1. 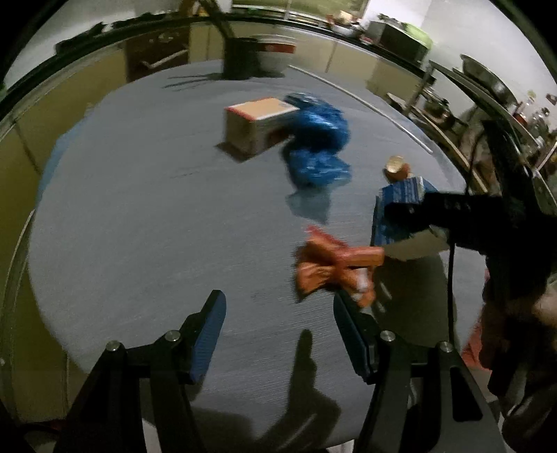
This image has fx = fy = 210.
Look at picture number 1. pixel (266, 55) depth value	0.35 m
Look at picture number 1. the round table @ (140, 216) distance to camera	0.17 m
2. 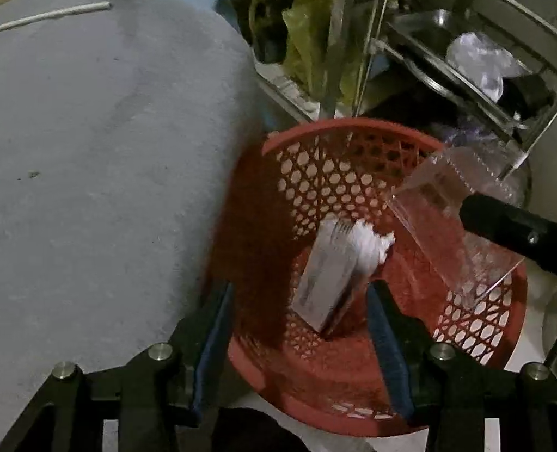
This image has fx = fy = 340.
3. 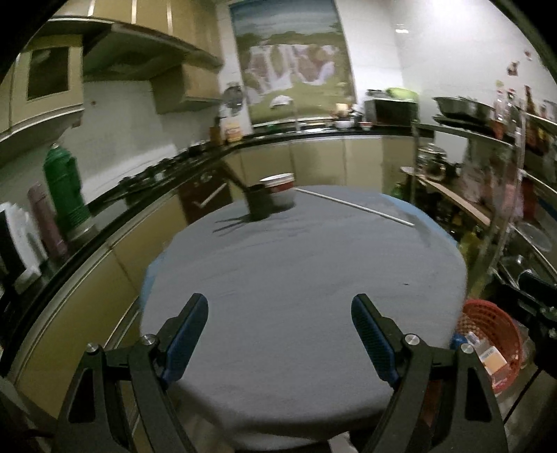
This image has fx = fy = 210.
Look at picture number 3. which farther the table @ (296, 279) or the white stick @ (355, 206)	the white stick
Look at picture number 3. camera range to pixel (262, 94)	1.84 m
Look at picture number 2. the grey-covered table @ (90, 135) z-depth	0.19 m
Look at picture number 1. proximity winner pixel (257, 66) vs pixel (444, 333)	pixel (444, 333)
